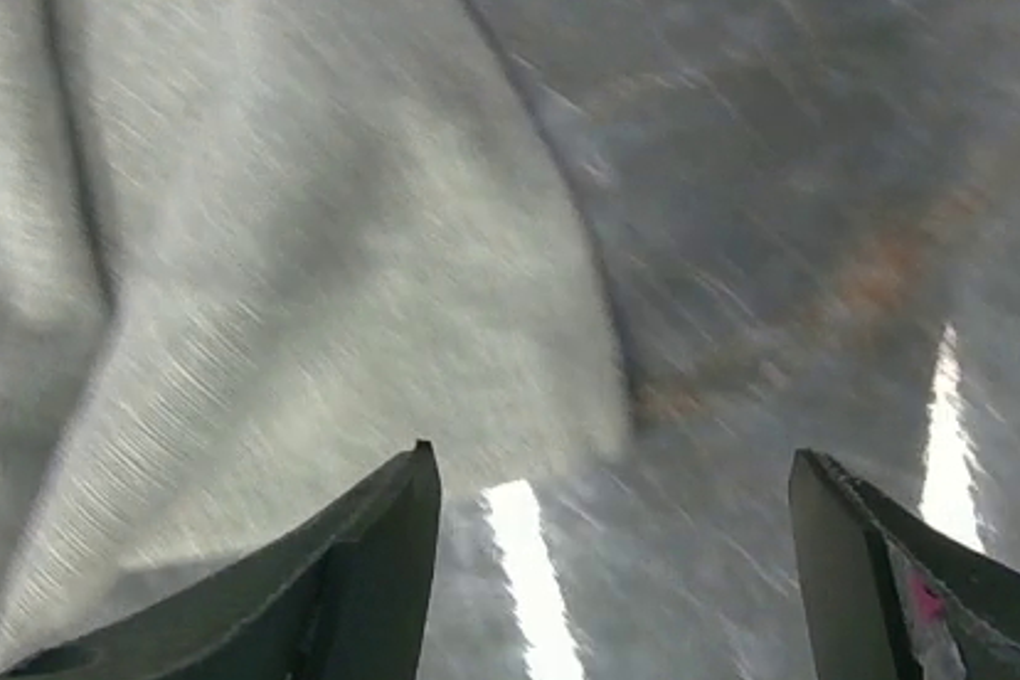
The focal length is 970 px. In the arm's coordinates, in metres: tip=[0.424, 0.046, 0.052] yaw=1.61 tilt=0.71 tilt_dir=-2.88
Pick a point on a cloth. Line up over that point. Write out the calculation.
Cloth: at (213, 225)
Spot straight below the gripper: (650, 420)
Error right in the image ≈ -0.071 m
Error up in the image ≈ 0.039 m
Image right, in the arm's axes = (cos(yaw), sin(yaw)) = (cos(1.61), sin(1.61)) = (-0.039, 0.999)
Image up, in the arm's axes = (-sin(yaw), cos(yaw)) = (-0.999, -0.039)
Move = error right × image right + error up × image up = -0.071 × (-0.039, 0.999) + 0.039 × (-0.999, -0.039) = (-0.036, -0.072) m
Goal = tip + move = (0.424, 0.046) + (-0.036, -0.072) = (0.388, -0.026) m
Length of the move = √((-0.036)² + (-0.072)²) = 0.080 m
Lined up already (within 0.02 m)? 0.080 ≥ 0.02, so no
